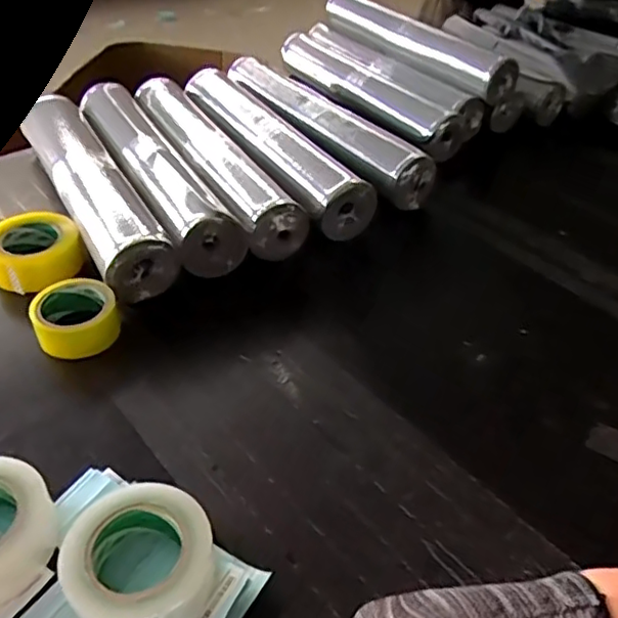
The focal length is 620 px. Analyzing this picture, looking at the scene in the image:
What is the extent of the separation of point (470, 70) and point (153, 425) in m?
0.969

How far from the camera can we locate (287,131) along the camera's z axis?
3.460 feet

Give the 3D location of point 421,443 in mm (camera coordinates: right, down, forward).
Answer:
(122, 146, 674)

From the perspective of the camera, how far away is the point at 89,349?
0.748 m

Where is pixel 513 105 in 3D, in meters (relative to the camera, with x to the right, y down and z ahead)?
(0.418, -0.416, 1.273)

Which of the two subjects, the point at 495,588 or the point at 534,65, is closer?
the point at 495,588

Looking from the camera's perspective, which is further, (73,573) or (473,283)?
(473,283)

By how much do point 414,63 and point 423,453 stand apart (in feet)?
3.147

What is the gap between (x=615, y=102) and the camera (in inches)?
52.31

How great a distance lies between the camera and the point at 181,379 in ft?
2.423

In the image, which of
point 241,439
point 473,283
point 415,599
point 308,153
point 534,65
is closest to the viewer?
point 415,599

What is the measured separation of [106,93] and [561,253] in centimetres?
81.9

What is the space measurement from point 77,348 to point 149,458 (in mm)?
182

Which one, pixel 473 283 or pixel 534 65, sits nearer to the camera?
pixel 473 283

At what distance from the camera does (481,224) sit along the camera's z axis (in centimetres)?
102.2

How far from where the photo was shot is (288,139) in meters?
1.041

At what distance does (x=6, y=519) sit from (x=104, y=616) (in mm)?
160

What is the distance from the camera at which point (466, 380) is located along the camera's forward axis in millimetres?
737

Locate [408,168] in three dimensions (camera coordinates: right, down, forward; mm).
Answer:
(163, -229, 1012)

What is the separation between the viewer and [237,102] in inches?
46.05

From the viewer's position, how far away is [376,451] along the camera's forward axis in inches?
25.75

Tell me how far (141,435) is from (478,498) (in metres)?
0.358

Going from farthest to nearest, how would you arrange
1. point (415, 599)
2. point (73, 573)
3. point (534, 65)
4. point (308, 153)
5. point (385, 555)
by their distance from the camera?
1. point (534, 65)
2. point (308, 153)
3. point (385, 555)
4. point (73, 573)
5. point (415, 599)
